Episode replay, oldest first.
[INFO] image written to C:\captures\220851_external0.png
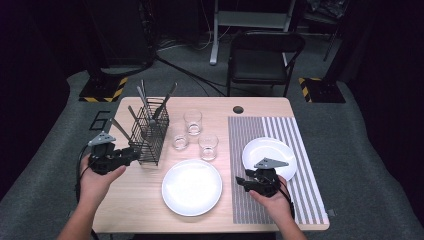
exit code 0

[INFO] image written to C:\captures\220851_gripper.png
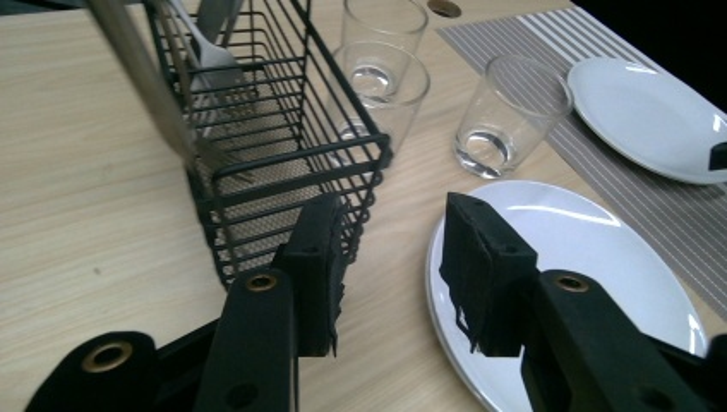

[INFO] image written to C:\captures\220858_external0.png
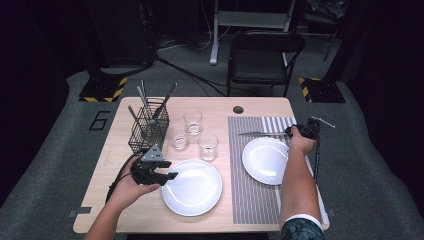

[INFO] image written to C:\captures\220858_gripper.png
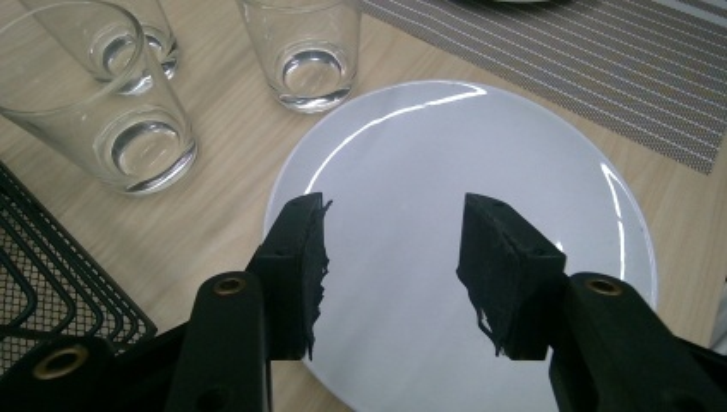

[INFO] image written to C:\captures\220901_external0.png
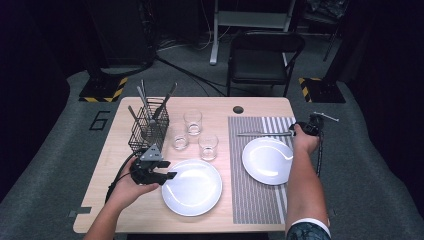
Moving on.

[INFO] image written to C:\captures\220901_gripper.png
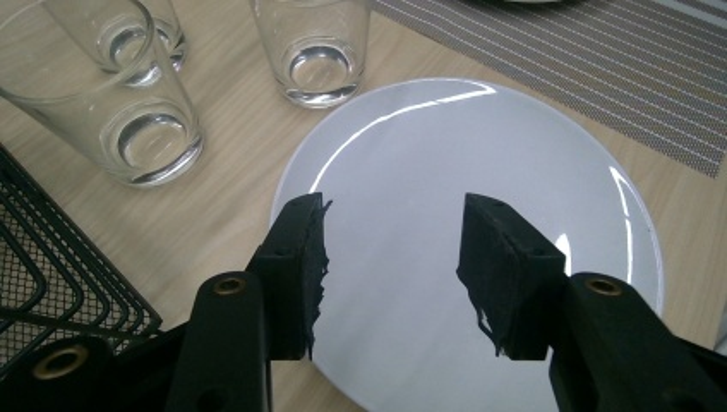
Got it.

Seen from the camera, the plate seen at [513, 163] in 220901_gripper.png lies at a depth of 0.235m.
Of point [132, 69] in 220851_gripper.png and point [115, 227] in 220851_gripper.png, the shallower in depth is point [132, 69] in 220851_gripper.png.
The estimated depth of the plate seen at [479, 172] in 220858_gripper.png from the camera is 0.234m.
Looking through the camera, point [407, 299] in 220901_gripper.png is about 0.198m away.
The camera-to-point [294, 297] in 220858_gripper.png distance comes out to 0.077m.
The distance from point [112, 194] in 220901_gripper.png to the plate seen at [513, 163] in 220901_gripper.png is 0.253m.
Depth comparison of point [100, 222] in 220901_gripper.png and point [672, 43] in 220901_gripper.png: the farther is point [672, 43] in 220901_gripper.png.
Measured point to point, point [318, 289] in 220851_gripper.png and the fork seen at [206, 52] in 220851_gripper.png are 0.216m apart.
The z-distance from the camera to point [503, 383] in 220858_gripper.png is 0.175m.
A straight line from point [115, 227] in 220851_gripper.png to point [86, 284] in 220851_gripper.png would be 0.042m long.
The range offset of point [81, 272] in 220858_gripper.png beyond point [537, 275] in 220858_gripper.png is 0.094m.
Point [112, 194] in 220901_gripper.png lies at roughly 0.231m from the camera.
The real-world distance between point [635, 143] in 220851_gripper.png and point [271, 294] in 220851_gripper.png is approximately 0.472m.
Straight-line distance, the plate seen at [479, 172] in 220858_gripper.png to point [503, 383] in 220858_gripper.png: 0.120m.
